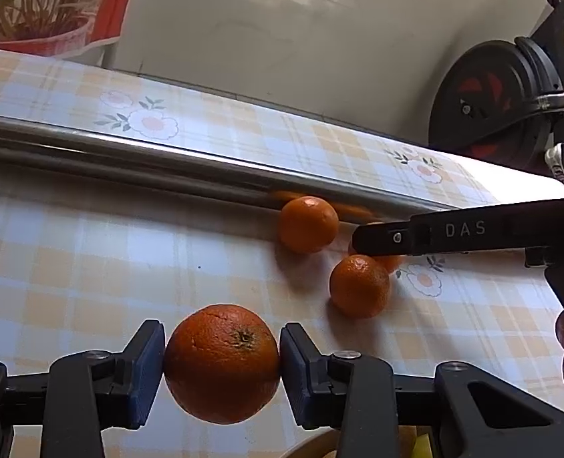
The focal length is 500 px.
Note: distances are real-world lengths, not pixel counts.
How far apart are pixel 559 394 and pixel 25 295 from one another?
0.361 metres

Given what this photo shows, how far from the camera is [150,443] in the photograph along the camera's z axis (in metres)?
0.193

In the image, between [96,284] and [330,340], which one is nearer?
[96,284]

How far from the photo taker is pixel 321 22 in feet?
4.570

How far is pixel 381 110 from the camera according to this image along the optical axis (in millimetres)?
1640

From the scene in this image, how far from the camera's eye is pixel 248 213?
0.326 metres

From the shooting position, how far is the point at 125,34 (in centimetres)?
127.3

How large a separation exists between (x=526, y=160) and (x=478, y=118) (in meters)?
0.220

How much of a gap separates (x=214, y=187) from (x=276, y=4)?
1187 millimetres

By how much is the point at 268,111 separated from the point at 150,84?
0.113 meters

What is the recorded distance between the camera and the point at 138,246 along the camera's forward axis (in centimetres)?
26.8

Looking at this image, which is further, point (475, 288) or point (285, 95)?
point (285, 95)

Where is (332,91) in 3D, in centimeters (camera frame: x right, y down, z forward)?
(16.8, -44.0, 156.9)

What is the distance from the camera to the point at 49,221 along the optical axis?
253 millimetres

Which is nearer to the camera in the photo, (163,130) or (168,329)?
(168,329)

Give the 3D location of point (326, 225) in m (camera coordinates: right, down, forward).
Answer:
(0.027, -0.002, 0.305)

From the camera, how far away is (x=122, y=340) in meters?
0.223

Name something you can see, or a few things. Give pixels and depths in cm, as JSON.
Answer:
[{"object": "exercise bike", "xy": [510, 104], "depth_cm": 121.2}, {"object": "steel pole", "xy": [29, 147], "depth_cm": 26.2}, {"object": "bowl", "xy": [306, 454], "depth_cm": 18.7}]
